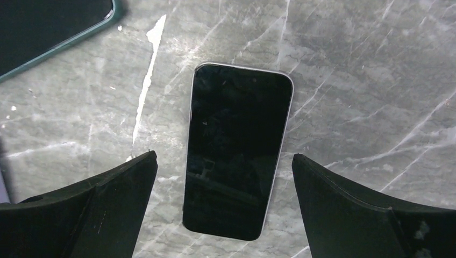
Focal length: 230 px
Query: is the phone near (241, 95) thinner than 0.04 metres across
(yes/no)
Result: No.
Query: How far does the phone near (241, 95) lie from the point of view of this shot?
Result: 16.8 centimetres.
